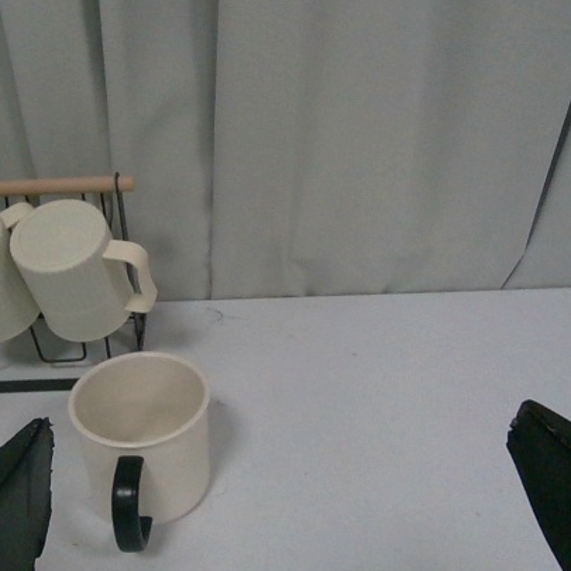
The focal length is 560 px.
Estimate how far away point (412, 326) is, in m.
0.594
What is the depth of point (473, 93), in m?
0.501
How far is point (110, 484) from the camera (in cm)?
36.0
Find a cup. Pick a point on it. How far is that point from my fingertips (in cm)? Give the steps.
Where the fingertips would meet: at (257, 422), depth ~ 10.0 cm
Cup: at (138, 405), depth ~ 43.6 cm
Forward = object depth - fingertip depth = 43.6 - 10.0 = 33.6 cm
Right of the fingertips ~ -6.6 cm
Down from the fingertips ~ 6.2 cm
Straight-line distance = sqrt(forward**2 + right**2 + down**2) = sqrt(33.6**2 + (-6.6)**2 + 6.2**2) = 34.8 cm
